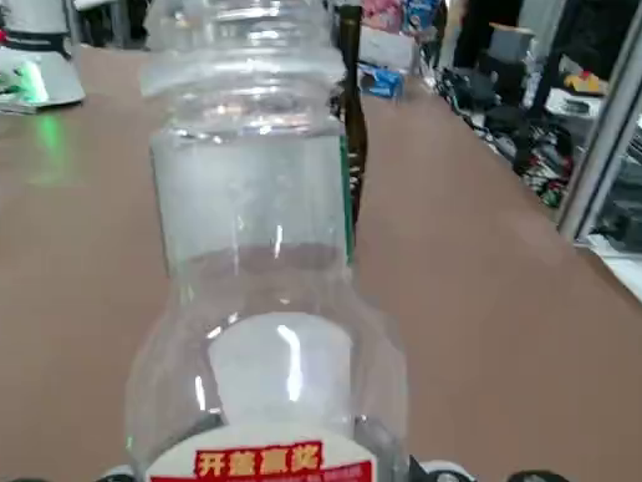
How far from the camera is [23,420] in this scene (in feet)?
1.270

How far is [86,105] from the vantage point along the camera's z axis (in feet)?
3.592

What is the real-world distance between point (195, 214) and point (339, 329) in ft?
0.137

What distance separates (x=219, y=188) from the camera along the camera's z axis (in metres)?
0.109

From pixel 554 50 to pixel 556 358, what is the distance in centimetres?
108.6

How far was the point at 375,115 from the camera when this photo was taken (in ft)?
4.078

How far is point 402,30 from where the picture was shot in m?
1.406

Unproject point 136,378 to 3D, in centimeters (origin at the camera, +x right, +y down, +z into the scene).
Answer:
(-4.4, 3.3, 11.4)

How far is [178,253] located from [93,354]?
40.3 cm

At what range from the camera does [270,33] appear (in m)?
0.109

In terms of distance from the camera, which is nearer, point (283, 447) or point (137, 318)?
point (283, 447)

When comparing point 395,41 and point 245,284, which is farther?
point 395,41

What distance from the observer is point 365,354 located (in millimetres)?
109

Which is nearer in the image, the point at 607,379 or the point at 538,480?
the point at 538,480

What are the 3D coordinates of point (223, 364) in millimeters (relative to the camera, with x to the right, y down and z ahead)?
(-21, 27, 103)

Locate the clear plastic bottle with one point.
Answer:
(264,318)

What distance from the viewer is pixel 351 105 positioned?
2.030ft

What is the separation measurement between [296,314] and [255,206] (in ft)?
0.085
